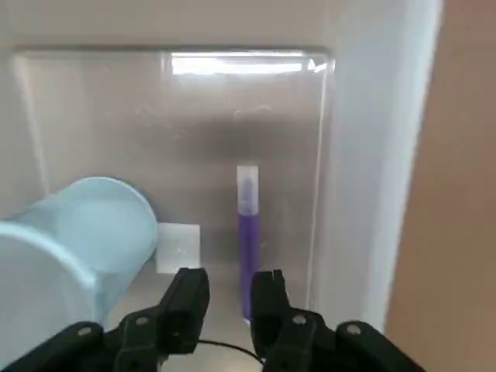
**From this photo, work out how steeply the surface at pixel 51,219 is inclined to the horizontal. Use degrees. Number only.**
83

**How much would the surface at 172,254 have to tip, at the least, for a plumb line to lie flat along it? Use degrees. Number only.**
89

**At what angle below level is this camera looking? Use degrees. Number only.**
74

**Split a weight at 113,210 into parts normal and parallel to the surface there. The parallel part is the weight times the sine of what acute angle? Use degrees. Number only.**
89

